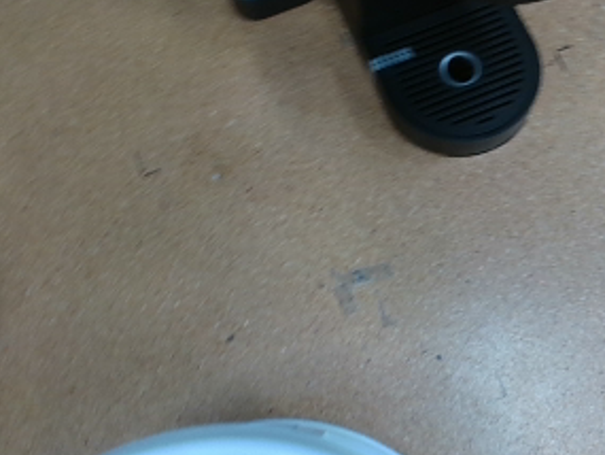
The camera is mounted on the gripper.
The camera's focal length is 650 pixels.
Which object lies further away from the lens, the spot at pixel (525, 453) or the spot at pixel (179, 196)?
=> spot at pixel (179, 196)
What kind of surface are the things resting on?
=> They are on a brown, speckled surface with some scuff marks.
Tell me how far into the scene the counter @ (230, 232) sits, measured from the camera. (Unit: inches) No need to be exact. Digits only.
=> 20
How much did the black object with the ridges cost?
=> Can't tell from the photo.
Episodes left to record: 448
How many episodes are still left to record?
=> There are 448 episodes left to record.
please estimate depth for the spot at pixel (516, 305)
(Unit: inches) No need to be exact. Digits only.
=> 18
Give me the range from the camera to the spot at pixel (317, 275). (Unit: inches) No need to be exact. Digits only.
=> 19
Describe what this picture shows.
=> A scuffed brown speckled surface is seen from above, with a black ridged object that has a round metal-rimmed hole at the top and the edge of a pale, rounded object at the bottom.
